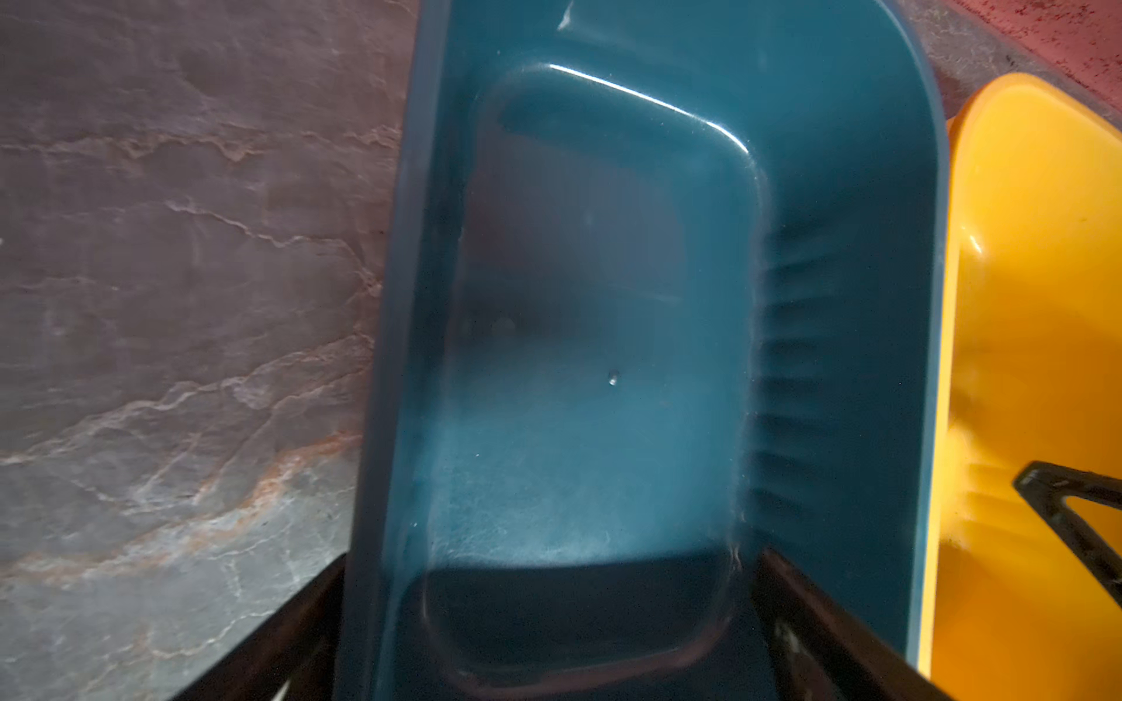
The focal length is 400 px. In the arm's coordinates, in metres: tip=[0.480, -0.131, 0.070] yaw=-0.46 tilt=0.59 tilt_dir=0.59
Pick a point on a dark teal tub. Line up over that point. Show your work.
Dark teal tub: at (652, 400)
Spot straight below the gripper: (506, 502)
Error right in the picture: about 0.061 m
Error up in the picture: about 0.032 m
Picture right, in the arm's axes = (cos(yaw), sin(yaw)) = (cos(-0.46), sin(-0.46)) = (0.896, -0.444)
Picture up, in the arm's axes = (-sin(yaw), cos(yaw)) = (0.444, 0.896)
Move = error right * picture right + error up * picture up = 0.061 * (0.896, -0.444) + 0.032 * (0.444, 0.896) = (0.069, 0.002) m
Target = tip + move = (0.480, -0.131) + (0.069, 0.002) = (0.549, -0.129) m
Distance to move = sqrt(0.069^2 + 0.002^2) = 0.069 m
Lined up already (within 0.02 m)? 0.069 >= 0.02, so no
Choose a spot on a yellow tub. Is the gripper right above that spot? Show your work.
Yellow tub: at (1022, 617)
Spot straight below the gripper: (506, 502)
Error right in the picture: about 0.264 m
Error up in the picture: about -0.077 m
Picture right, in the arm's axes = (cos(yaw), sin(yaw)) = (cos(-0.46), sin(-0.46)) = (0.896, -0.444)
Picture up, in the arm's axes = (-sin(yaw), cos(yaw)) = (0.444, 0.896)
Move = error right * picture right + error up * picture up = 0.264 * (0.896, -0.444) + (-0.077) * (0.444, 0.896) = (0.202, -0.186) m
Target = tip + move = (0.480, -0.131) + (0.202, -0.186) = (0.682, -0.317) m
Distance to move = sqrt(0.202^2 + (-0.186)^2) = 0.275 m
Lined up (within 0.02 m)? 0.275 >= 0.02, so no
